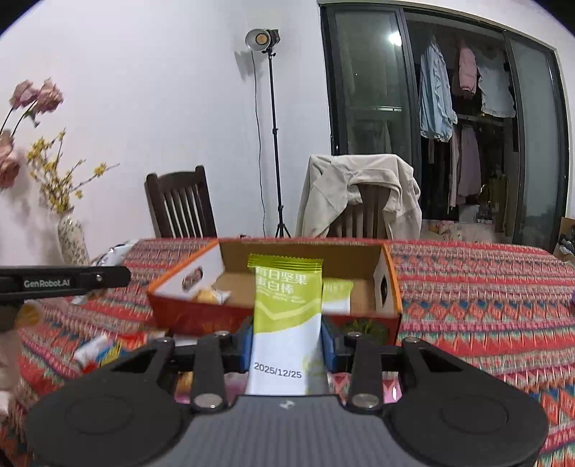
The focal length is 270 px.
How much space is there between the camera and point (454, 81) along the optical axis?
1.809 metres

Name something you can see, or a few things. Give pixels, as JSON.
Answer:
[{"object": "yellow snack", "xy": [208, 296]}, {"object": "box", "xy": [390, 284]}]

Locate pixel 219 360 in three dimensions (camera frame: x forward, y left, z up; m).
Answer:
(0.076, 0.021, -0.031)

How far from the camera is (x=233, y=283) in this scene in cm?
50.2

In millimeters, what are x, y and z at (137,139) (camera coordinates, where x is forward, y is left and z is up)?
(812, 566, 450)

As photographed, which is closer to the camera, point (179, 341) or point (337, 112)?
point (179, 341)

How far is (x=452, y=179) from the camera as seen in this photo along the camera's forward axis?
8.388ft

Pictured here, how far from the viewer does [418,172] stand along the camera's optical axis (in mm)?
1757

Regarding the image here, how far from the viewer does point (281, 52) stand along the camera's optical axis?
151.4cm

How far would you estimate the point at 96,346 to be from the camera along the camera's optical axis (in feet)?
0.963

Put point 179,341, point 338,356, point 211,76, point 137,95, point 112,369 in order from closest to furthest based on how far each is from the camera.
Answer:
point 112,369, point 338,356, point 179,341, point 137,95, point 211,76

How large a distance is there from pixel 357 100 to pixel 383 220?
1.186 m

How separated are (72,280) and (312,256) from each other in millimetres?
404

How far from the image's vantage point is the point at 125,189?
0.792m

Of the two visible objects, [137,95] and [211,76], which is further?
[211,76]

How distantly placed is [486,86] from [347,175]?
235.9cm

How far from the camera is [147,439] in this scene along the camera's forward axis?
38 mm

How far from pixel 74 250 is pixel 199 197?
78.9cm
